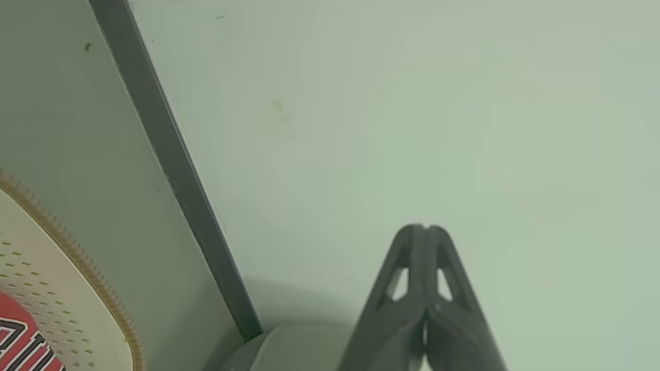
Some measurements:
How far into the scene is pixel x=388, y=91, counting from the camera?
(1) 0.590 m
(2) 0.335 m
(1)
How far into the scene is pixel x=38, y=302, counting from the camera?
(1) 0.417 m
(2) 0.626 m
(1)
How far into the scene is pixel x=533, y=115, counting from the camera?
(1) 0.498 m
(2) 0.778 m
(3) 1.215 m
(1)
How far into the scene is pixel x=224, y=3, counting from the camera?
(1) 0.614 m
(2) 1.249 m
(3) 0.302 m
(1)
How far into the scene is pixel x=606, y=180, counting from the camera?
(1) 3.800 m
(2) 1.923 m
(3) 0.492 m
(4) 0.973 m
(3)
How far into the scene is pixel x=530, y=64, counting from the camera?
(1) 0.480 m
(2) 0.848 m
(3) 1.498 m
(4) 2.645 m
(1)
